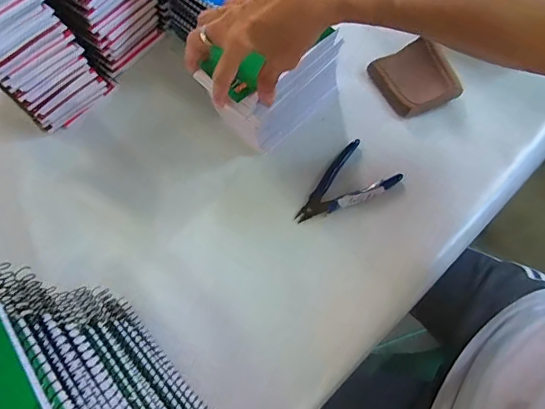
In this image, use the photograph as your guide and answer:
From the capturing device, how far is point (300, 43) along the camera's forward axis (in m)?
0.324

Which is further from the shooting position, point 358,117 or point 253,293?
point 358,117

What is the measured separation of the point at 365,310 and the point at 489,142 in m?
0.243

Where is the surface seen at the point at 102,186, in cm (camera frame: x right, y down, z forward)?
(-19.5, -2.1, 47.1)

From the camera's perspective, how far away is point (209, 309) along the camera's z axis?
1.343 ft

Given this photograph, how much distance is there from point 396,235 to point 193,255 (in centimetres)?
21.9

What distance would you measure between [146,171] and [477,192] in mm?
376

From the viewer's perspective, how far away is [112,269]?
427 mm

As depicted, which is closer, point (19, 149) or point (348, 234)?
point (348, 234)

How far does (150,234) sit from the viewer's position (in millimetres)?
444

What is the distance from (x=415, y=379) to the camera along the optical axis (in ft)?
1.800

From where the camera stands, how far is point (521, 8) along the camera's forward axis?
302 mm

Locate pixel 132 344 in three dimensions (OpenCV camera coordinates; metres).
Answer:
(-0.121, 0.122, 0.356)

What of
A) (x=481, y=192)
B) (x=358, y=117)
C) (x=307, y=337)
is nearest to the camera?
(x=307, y=337)

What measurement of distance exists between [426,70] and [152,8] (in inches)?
13.91

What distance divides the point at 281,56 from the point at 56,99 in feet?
1.013

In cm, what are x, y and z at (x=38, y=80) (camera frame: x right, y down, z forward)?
(-26.3, -14.0, 46.5)

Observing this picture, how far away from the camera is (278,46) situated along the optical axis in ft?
1.075

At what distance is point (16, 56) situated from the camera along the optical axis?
0.433 meters

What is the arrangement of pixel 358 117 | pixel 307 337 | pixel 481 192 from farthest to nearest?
pixel 358 117 → pixel 481 192 → pixel 307 337

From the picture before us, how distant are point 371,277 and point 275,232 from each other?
4.38 inches

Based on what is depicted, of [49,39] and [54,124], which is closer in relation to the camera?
[49,39]

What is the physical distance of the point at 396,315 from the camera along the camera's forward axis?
405 mm
